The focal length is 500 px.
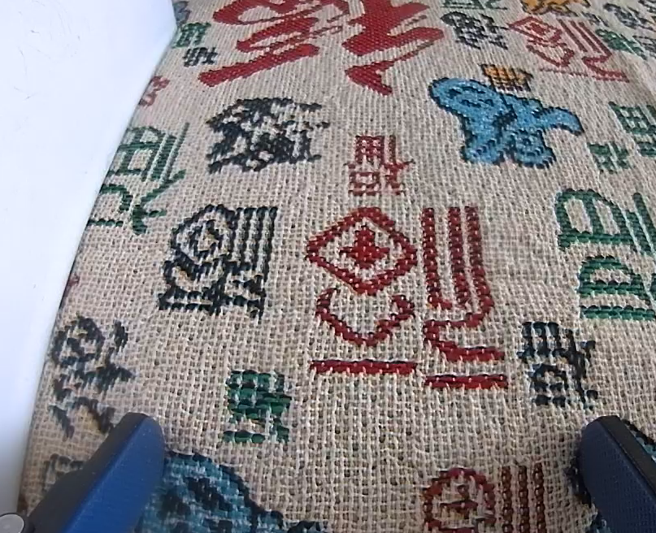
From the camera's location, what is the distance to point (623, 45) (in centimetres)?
22.0

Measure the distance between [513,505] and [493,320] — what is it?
49mm

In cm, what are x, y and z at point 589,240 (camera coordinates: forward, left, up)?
(14.1, -8.1, 0.9)

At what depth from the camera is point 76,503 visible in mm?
74

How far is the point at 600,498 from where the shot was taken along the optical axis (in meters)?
0.09

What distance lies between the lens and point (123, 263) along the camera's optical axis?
14.8 cm

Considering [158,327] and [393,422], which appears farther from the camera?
[158,327]

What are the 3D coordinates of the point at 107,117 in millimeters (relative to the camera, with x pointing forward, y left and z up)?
(174, 85, 57)

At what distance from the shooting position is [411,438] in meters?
0.11

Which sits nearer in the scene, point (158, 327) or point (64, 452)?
point (64, 452)

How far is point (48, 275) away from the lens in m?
0.13

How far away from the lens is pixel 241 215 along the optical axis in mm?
155

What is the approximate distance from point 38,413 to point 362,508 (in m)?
0.09

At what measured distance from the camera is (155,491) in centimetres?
10.5

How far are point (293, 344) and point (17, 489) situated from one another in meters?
0.09

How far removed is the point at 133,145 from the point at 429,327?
0.14 metres

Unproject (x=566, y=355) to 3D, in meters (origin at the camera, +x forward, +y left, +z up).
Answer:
(0.119, -0.062, -0.023)

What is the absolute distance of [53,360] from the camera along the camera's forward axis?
128mm

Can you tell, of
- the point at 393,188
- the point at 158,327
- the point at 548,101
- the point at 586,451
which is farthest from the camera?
the point at 548,101

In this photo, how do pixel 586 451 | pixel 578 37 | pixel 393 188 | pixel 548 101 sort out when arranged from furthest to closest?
pixel 578 37 > pixel 548 101 > pixel 393 188 > pixel 586 451

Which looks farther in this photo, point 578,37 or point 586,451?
point 578,37

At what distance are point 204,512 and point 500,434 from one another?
0.07 meters

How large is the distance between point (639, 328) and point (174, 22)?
0.26 metres
